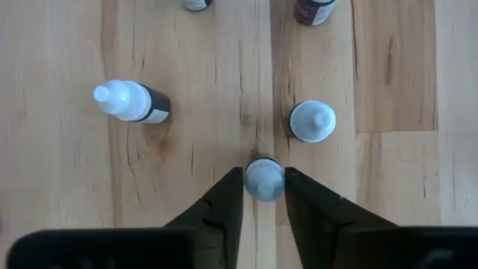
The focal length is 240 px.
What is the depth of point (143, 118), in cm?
11.4
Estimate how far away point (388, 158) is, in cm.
13.0
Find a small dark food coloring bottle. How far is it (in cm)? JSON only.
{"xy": [312, 11], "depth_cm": 11.7}
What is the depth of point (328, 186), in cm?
13.2
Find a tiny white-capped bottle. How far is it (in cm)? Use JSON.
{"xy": [130, 101], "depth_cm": 9.9}
